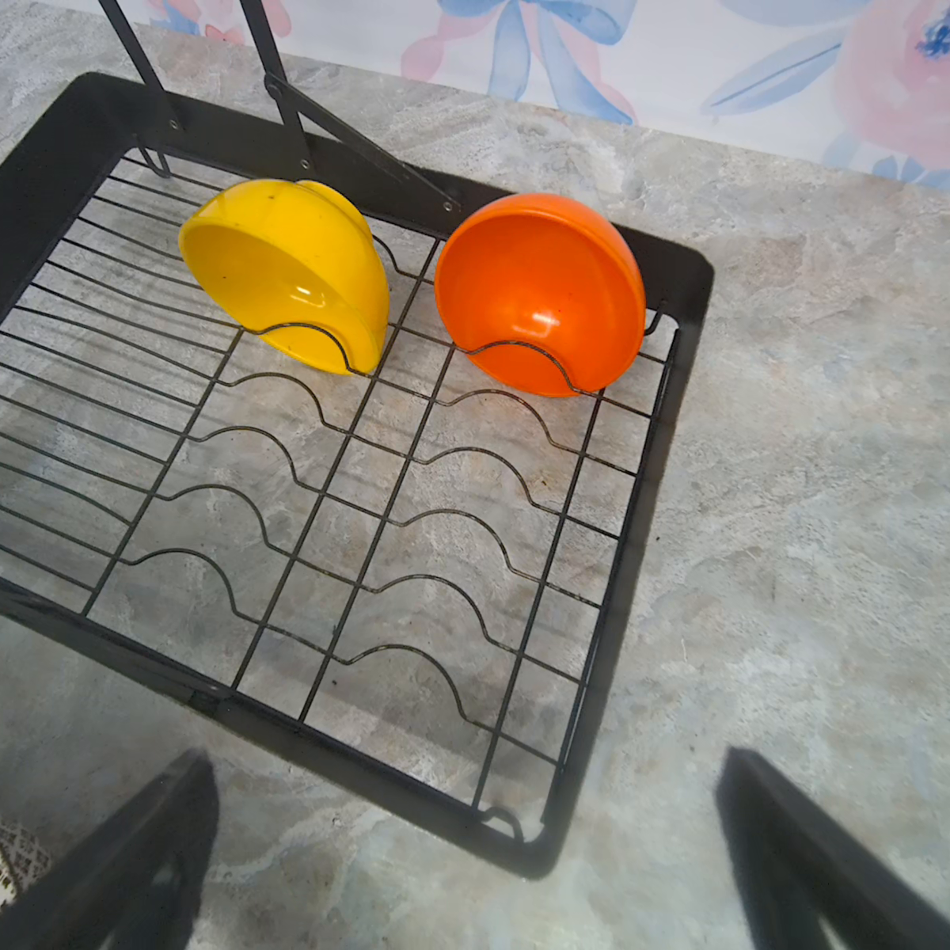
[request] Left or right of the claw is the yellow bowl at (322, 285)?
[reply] Left.
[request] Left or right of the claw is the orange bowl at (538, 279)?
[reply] Right.
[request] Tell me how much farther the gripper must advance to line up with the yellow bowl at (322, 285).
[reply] 0.197 m.
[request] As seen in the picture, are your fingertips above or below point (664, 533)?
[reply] Below.
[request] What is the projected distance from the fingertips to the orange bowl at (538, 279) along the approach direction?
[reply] 0.234 m.
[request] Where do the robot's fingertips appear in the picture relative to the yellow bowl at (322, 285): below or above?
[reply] Below.
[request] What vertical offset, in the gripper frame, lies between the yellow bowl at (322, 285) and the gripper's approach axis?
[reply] Up: 0.051 m.
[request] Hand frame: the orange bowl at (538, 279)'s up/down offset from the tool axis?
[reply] Up: 0.048 m.
